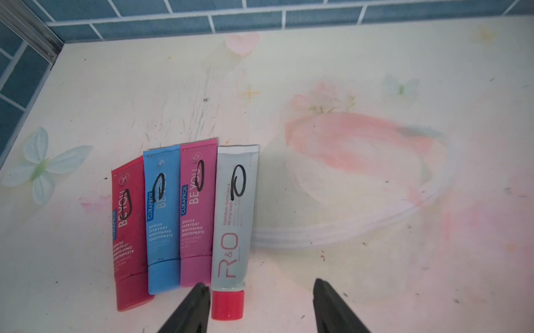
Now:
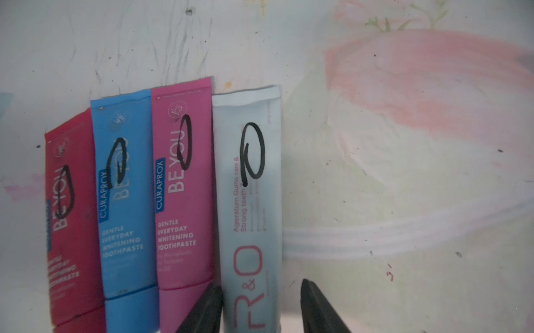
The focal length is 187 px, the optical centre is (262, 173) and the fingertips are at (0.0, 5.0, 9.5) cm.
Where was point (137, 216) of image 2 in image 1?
[169, 217]
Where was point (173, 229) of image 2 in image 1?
[191, 224]
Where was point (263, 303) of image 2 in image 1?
[235, 264]
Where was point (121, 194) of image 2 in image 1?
[161, 205]
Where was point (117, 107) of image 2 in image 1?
[159, 155]
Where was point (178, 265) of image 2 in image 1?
[193, 243]
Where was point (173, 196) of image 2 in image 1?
[192, 206]
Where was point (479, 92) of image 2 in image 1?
[374, 147]
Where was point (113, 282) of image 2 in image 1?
[154, 254]
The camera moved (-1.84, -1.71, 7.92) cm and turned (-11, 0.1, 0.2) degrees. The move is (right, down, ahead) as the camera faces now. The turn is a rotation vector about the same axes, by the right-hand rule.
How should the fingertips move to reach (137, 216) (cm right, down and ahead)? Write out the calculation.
In image 1: (169, 217)
Lens distortion: small
Corrected for the turn = (169, 217) rotated by (11, -0.1, -0.2) degrees = (171, 181)
Parallax in y = 181 - 216 = -35 px
Pixels from centre = 181 - 173 = 8 px
Depth = (focal length * move down - pixels from centre * move ahead) / parallax = (187 * (-1.71) - 8 * 7.92) / (-35) = (-319.77 - 63.36) / (-35) = -383.13 / (-35) = 10.9 cm
Right of the camera ~ -7.3 cm
Down from the camera ~ 2.3 cm
Offset = (right, down, depth) - fingertips = (-7.3, 2.3, 10.9) - (0.0, 5.0, 9.5) = (-7.3, -2.7, 1.4) cm
Between the fingers? no
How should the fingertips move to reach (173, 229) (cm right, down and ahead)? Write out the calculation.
In image 1: (191, 224)
Lens distortion: small
Corrected for the turn = (191, 224) rotated by (11, -0.1, -0.2) degrees = (193, 187)
Parallax in y = 187 - 229 = -42 px
Pixels from centre = 187 - 173 = 14 px
Depth = (focal length * move down - pixels from centre * move ahead) / parallax = (187 * (-1.71) - 14 * 7.92) / (-42) = (-319.77 - 110.88) / (-42) = -430.65 / (-42) = 10.3 cm
Right of the camera ~ -4.9 cm
Down from the camera ~ 2.9 cm
Offset = (right, down, depth) - fingertips = (-4.9, 2.9, 10.3) - (0.0, 5.0, 9.5) = (-4.9, -2.1, 0.8) cm
Between the fingers? no
